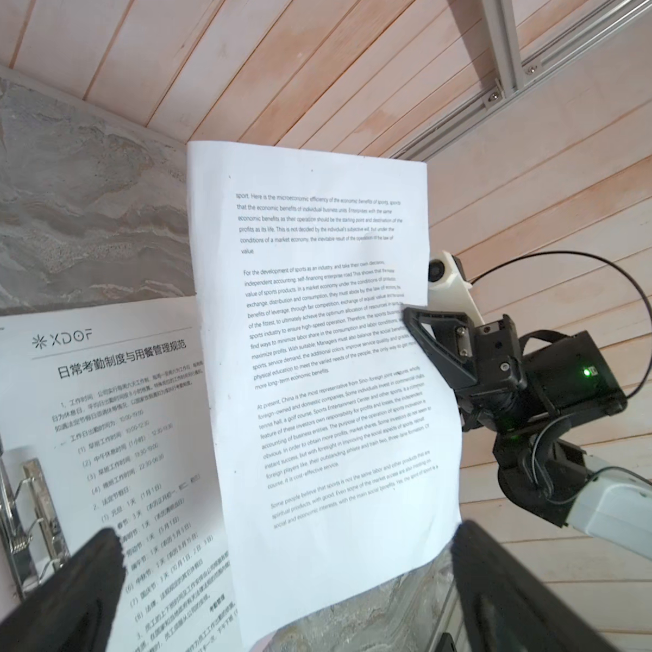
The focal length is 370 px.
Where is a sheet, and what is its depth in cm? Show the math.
Location: (335, 419)
Opposite edges: (299, 150), (357, 592)
Apparent size = √((357 - 299)² + (592 - 150)²) = 446 px
Physical size ≈ 28.9 cm
Depth = focal length × physical size / apparent size = 370 × 28.9 / 446 = 24.0 cm
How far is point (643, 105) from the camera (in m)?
0.560
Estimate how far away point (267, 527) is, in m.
0.232
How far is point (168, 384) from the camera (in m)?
0.341
